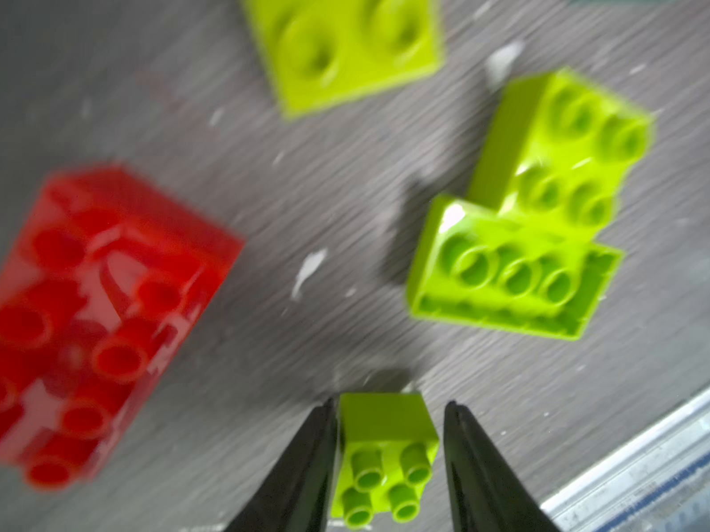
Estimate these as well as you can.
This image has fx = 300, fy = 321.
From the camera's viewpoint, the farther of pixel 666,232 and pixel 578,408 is pixel 578,408.
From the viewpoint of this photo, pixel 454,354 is 10.7 centimetres away.
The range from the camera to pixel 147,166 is 7.2 centimetres.
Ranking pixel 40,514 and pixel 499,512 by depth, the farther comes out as pixel 40,514.
